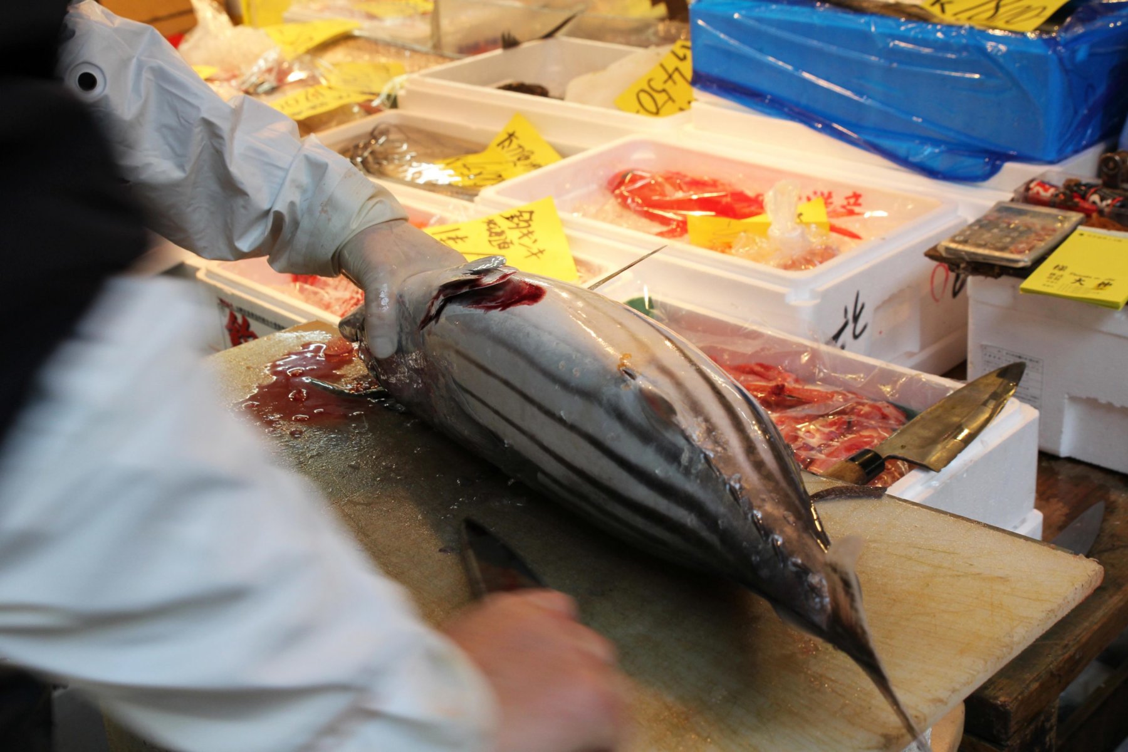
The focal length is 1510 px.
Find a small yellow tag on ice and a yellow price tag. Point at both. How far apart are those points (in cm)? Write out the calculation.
Small yellow tag on ice: at (751, 224), depth ≈ 158.3 cm
Yellow price tag: at (516, 239), depth ≈ 157.1 cm
Difference in the image plane ≈ 24.8 cm
Depth difference = 158.3 − 157.1 = 1.2 cm
Straight-line distance = √(difference in the image plane² + depth difference²) = √(24.8² + 1.2²) = 24.8 cm
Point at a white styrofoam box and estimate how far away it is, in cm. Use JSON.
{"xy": [775, 297], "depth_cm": 145.1}
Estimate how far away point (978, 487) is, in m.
1.242
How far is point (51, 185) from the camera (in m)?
0.791
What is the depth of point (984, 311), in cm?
144.3
